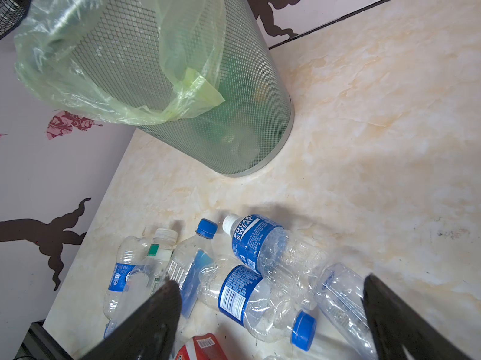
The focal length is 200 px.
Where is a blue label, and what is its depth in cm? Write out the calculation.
Position in the image: (240, 283)
Edges: (221, 286), (249, 298)
Apparent span = √((249 − 221)² + (298 − 286)²) = 30 px
Actual span ≈ 3.9 cm
Distance = focal length × actual span / apparent span = 200 × 3.9 / 30 = 26.0 cm
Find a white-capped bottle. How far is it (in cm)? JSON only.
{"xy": [133, 249], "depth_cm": 38.5}
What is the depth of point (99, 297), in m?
0.45
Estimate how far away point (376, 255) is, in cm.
23.7
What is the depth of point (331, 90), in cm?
36.8
